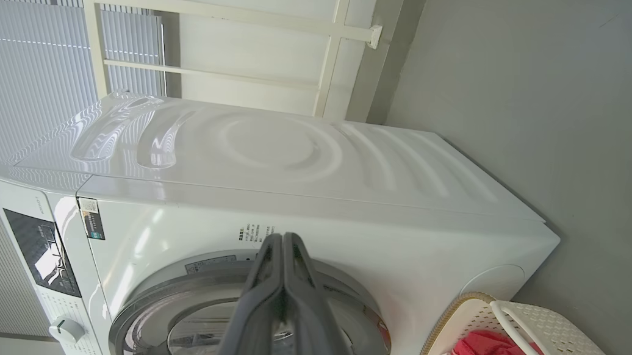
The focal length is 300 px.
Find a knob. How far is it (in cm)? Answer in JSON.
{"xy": [65, 330], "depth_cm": 53.7}
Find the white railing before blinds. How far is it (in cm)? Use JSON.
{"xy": [225, 11], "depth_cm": 110.8}
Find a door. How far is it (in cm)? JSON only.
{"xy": [209, 332], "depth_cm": 54.8}
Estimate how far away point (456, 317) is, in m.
0.523
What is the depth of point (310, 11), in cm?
117.6
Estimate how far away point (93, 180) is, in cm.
41.7
